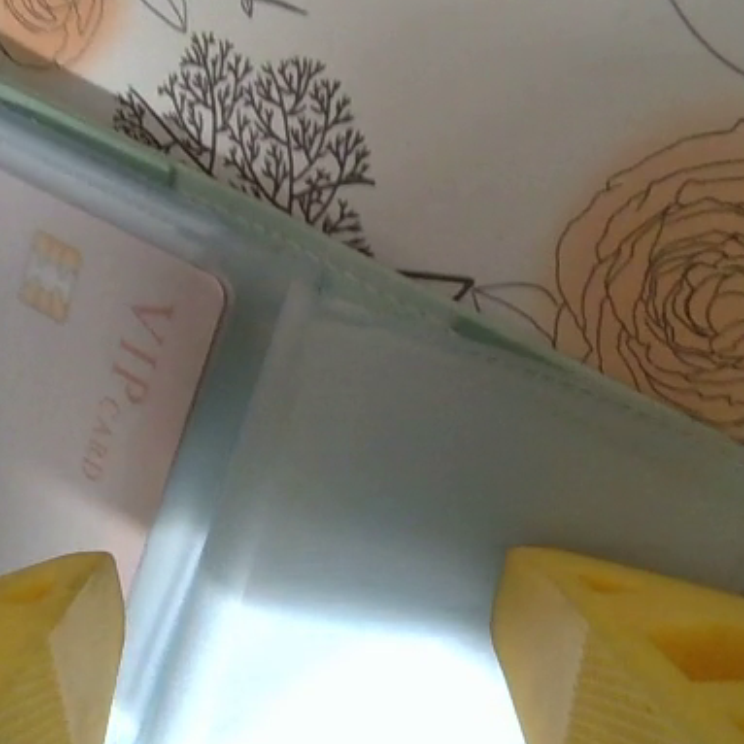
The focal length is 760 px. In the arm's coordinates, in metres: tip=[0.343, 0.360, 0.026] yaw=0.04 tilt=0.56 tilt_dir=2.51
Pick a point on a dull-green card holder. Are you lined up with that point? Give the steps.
Dull-green card holder: pixel (377, 439)
Where the gripper would land: (337, 564)
Error right in the picture ≈ 0.006 m
Error up in the picture ≈ 0.018 m
Picture right, in the arm's axes = (cos(yaw), sin(yaw)) = (cos(0.04), sin(0.04)) = (0.999, 0.040)
Picture up, in the arm's axes = (-sin(yaw), cos(yaw)) = (-0.040, 0.999)
Move = error right × picture right + error up × picture up = 0.006 × (0.999, 0.040) + 0.018 × (-0.040, 0.999) = (0.005, 0.018) m
Goal = tip + move = (0.343, 0.360) + (0.005, 0.018) = (0.348, 0.378) m
Length of the move = √(0.005² + 0.018²) = 0.019 m
Lined up (within 0.02 m)? 0.019 < 0.02, so yes
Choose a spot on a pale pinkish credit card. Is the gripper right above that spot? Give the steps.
Pale pinkish credit card: pixel (51, 335)
Where the gripper would land: (337, 564)
Error right in the picture ≈ -0.043 m
Error up in the picture ≈ 0.029 m
Picture right, in the arm's axes = (cos(yaw), sin(yaw)) = (cos(0.04), sin(0.04)) = (0.999, 0.040)
Picture up, in the arm's axes = (-sin(yaw), cos(yaw)) = (-0.040, 0.999)
Move = error right × picture right + error up × picture up = -0.043 × (0.999, 0.040) + 0.029 × (-0.040, 0.999) = (-0.044, 0.027) m
Goal = tip + move = (0.343, 0.360) + (-0.044, 0.027) = (0.299, 0.387) m
Length of the move = √((-0.044)² + 0.027²) = 0.052 m
Lined up (within 0.02 m)? 0.052 ≥ 0.02, so no
